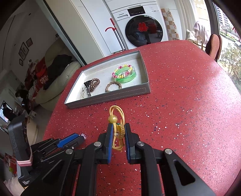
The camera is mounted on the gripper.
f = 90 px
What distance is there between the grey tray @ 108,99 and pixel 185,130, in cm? 20.5 cm
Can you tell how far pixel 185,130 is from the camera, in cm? 14.0 cm
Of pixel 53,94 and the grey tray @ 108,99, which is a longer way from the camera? Pixel 53,94
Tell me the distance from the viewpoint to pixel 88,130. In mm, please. 231 mm
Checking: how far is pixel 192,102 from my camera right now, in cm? 16.2 cm
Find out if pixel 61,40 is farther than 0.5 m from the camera Yes
